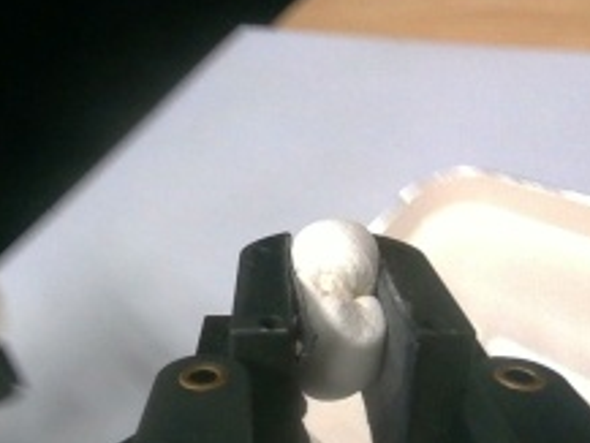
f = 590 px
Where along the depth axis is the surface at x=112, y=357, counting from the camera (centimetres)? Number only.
34.3

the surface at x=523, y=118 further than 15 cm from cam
Yes

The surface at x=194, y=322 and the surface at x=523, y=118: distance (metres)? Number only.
0.209

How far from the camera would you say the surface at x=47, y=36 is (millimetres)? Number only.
1034

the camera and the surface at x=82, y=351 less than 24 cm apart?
No

